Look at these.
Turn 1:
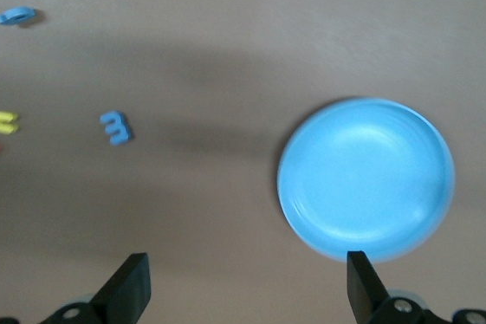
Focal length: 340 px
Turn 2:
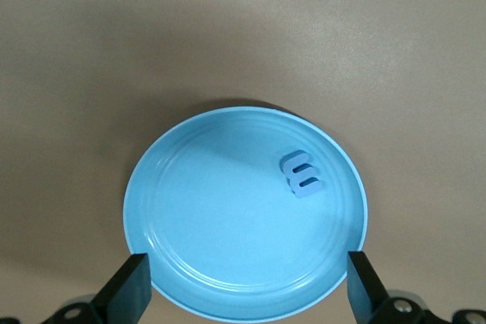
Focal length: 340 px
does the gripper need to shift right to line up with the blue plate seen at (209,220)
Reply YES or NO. NO.
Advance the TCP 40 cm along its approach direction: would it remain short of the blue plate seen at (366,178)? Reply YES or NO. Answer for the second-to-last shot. NO.
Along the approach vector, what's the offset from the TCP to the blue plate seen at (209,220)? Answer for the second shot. Around 12.4 cm to go.
